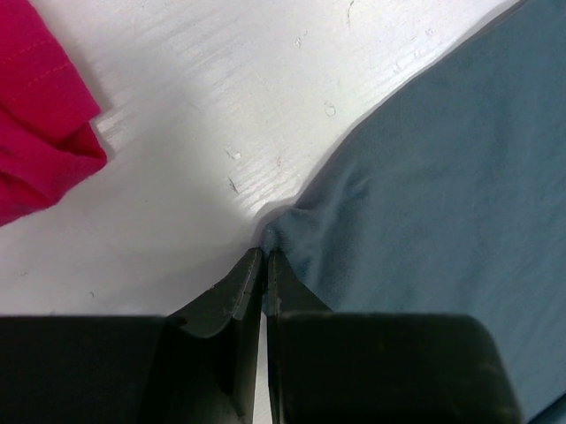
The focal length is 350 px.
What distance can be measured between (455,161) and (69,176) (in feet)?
0.537

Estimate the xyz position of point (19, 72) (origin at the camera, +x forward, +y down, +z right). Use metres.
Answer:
(0.089, -0.038, -0.068)

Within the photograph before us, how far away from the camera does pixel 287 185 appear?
0.146 meters

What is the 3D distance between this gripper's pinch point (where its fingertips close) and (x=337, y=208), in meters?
0.037

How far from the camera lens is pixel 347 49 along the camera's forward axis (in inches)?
5.38

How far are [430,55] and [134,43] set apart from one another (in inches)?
4.73

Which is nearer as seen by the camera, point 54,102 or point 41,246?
point 54,102

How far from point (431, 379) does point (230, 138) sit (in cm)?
11.5

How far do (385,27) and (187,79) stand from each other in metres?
0.082

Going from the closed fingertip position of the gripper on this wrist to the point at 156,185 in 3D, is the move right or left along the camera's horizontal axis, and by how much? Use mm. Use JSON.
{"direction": "left", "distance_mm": 40}

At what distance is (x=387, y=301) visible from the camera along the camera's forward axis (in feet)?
0.586

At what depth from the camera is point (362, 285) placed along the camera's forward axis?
0.548 ft

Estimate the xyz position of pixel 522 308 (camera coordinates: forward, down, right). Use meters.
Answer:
(0.220, 0.059, 0.156)

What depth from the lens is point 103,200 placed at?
0.407 ft

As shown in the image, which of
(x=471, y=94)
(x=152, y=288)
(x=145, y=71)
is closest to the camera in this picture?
(x=145, y=71)

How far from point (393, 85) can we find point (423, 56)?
0.019m

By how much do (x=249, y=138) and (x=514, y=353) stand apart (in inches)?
9.13

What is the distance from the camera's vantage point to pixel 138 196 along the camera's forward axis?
12.8cm

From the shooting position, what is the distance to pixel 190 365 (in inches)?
1.38

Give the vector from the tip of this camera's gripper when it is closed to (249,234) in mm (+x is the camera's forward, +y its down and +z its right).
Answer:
(-3, -10, -7)

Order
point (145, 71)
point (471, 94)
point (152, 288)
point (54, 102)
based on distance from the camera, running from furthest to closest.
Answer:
point (471, 94) → point (152, 288) → point (145, 71) → point (54, 102)

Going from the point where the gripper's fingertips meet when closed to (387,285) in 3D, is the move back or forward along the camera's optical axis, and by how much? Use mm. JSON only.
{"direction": "forward", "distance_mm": 26}

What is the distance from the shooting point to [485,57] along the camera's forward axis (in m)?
0.157

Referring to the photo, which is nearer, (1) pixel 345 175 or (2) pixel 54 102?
(2) pixel 54 102

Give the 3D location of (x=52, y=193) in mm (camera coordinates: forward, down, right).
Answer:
(98, -7, -65)

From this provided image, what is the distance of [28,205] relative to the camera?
0.099 meters

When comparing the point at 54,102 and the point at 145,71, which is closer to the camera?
the point at 54,102
